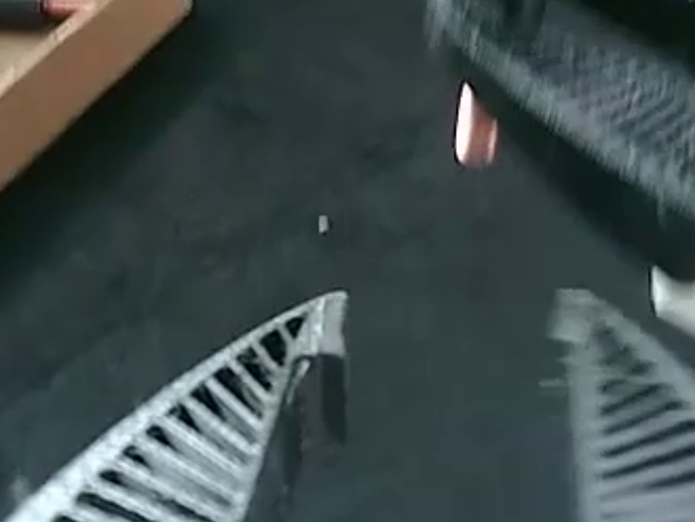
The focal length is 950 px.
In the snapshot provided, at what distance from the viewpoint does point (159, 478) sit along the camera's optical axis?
0.100 meters

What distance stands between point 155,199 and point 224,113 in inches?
1.96

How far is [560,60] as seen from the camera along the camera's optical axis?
0.190 metres

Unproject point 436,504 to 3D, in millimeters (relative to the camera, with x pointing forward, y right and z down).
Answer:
(308, 28, 76)

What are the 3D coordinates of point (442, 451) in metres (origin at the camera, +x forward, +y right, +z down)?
(0.316, 0.031, 0.062)

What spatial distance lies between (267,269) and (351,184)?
4.8cm

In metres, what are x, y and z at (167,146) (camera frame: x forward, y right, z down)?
(0.403, -0.074, -0.048)

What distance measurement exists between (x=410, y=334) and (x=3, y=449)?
0.463 ft

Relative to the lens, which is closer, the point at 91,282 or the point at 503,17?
the point at 503,17

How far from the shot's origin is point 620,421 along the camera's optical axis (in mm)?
103

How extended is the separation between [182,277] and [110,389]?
0.048m

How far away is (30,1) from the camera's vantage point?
0.442m

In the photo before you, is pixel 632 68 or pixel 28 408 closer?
pixel 632 68

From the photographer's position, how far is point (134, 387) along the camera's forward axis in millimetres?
345

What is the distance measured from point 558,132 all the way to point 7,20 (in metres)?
0.349

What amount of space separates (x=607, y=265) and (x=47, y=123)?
0.772 feet

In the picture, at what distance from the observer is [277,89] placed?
0.413 metres

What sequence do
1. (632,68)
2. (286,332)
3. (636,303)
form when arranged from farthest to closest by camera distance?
(636,303) → (632,68) → (286,332)

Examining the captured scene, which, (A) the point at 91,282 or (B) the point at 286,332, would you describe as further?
(A) the point at 91,282

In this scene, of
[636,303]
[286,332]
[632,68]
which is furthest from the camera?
[636,303]

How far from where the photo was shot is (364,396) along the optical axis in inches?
13.01

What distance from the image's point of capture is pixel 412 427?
0.322 m

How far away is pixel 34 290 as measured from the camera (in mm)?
373
